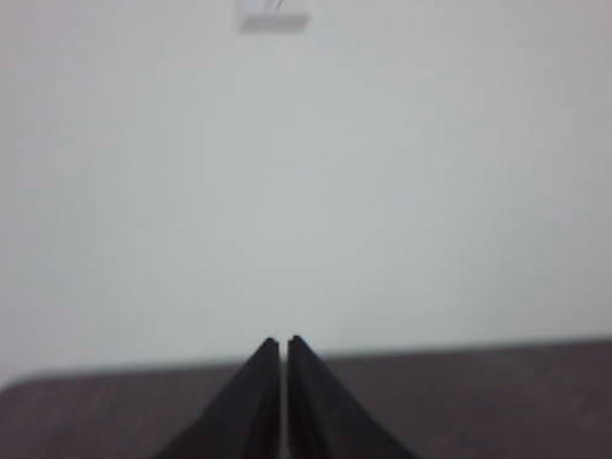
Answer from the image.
Of the two, the point at (19, 139) and the point at (547, 163), which one is farther back?
point at (547, 163)
Which sits closer to the camera, the point at (479, 183) or the point at (249, 427), in this frame?
point at (249, 427)
Report the point-to-point distance between the point at (479, 183) and the point at (249, 427). (in inches) Leave out the unit.
29.1
